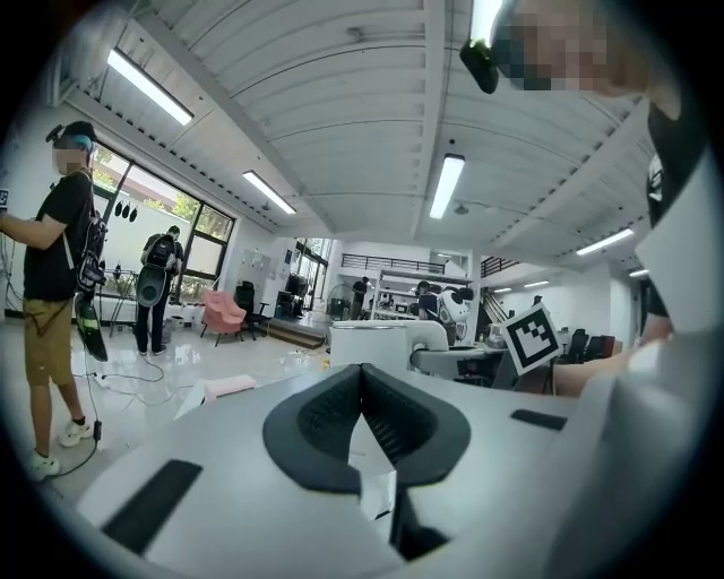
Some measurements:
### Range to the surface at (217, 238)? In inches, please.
The camera is 122.8in from the surface at (217, 238).

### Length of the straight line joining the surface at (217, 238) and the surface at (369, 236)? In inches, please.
About 138.0in.

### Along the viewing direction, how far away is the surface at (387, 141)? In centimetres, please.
The surface at (387, 141) sits about 154.7cm away.

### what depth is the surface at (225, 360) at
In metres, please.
It's 1.866m away.

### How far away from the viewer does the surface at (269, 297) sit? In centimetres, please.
Roughly 408.6cm.

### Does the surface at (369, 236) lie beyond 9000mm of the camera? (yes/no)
No.

